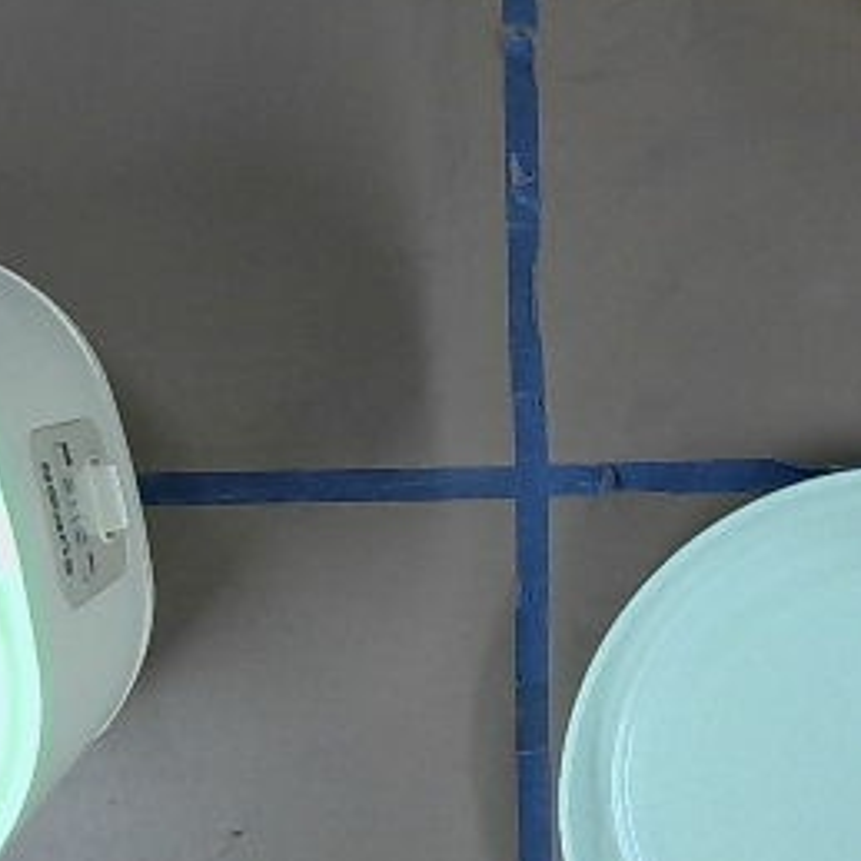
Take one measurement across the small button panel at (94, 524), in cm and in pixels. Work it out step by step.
Physical size ~ 4.4 cm
Endpoints: (72, 420), (108, 589)
Size in the image = sqrt((108 - 72)**2 + (589 - 420)**2) = 173 px
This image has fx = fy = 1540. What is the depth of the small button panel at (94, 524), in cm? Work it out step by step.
Distance from the camera = focal length * physical size / size in the image = 1540 * 4.4 / 173 = 39.2 cm
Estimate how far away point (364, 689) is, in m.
0.481
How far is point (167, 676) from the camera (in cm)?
48.3
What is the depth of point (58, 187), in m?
0.468
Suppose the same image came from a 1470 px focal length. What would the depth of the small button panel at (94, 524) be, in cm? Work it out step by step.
Distance from the camera = focal length * physical size / size in the image = 1470 * 4.4 / 173 = 37.4 cm
